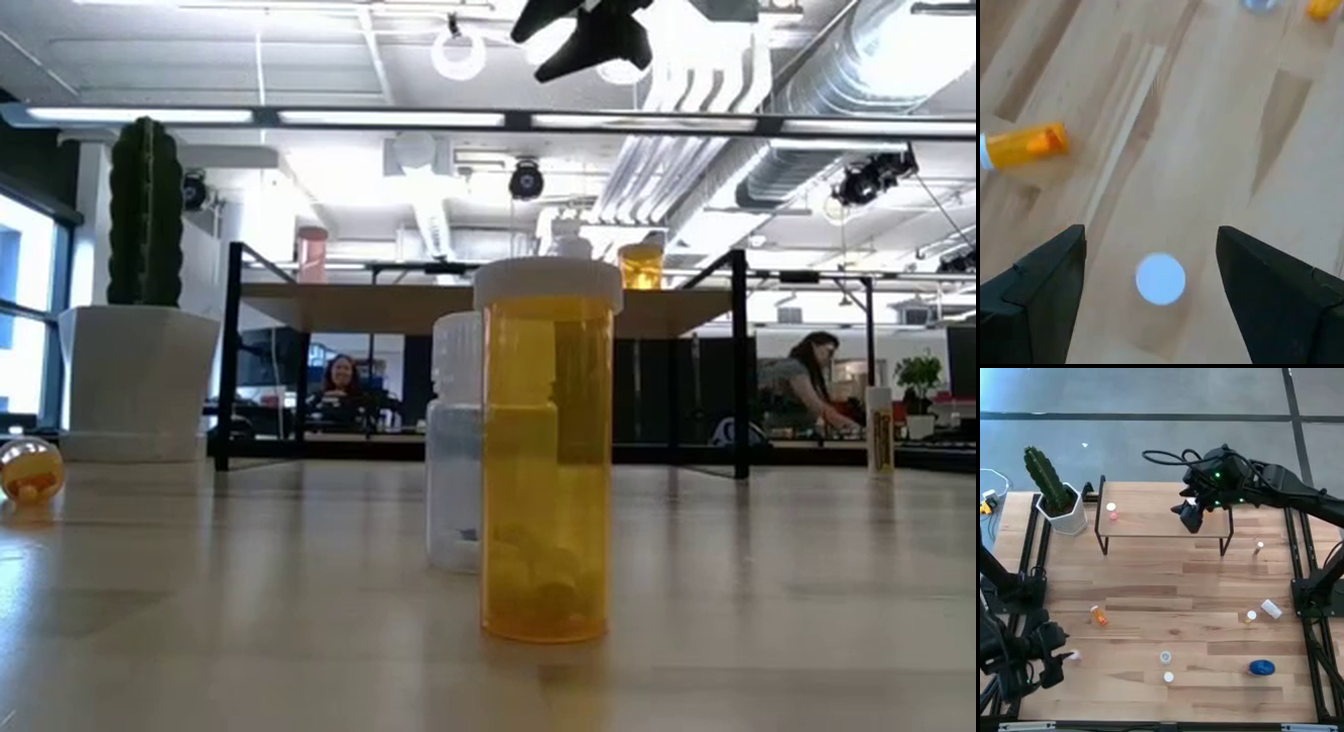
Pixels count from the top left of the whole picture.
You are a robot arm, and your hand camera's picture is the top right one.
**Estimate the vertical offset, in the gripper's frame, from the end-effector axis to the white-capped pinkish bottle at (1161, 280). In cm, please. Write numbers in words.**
Down by five centimetres.

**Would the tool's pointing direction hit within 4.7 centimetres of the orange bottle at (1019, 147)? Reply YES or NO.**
NO.

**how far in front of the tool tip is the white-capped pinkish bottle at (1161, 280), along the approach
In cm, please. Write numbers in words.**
Five centimetres.

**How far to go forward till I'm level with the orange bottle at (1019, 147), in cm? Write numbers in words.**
Fourteen centimetres.

